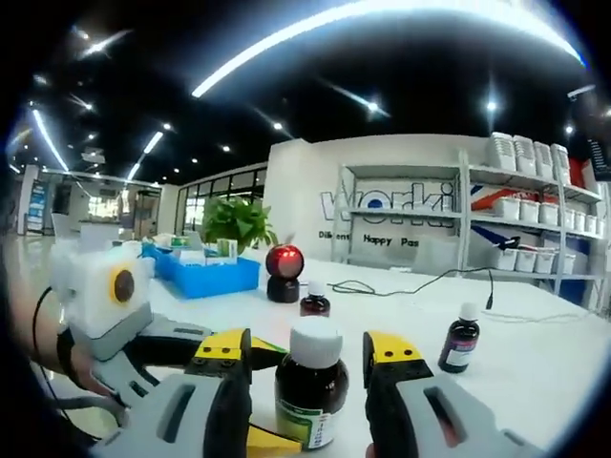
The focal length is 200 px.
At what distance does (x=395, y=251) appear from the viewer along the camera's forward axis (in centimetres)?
249.8

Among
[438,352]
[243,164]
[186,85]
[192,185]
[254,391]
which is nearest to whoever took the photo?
[254,391]

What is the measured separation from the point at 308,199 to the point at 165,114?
10.367 feet

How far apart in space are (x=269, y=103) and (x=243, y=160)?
211.5cm

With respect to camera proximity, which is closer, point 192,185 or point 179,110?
point 179,110

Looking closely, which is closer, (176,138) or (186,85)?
(186,85)

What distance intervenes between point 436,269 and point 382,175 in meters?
1.461

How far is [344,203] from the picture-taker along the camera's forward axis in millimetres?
2751

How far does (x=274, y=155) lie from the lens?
3.326 meters

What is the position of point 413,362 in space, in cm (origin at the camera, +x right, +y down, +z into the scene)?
(4.3, 5.5, 6.7)

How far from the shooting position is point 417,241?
237.1 centimetres

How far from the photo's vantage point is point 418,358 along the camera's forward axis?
0.068 metres

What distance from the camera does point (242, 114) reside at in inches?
112.15

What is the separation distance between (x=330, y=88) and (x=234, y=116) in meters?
1.766

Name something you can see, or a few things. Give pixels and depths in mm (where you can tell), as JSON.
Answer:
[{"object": "cable", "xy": [402, 292]}, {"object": "blue tray", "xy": [205, 276], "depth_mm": 411}, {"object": "red-lit scanner", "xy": [284, 273], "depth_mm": 454}, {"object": "medicine bottle", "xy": [311, 386], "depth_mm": 87}, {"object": "white table", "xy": [535, 372]}]

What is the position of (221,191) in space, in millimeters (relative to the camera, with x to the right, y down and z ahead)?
(-2412, -1137, 4853)

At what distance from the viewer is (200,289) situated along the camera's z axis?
1.304 feet

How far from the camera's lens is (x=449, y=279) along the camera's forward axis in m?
0.829
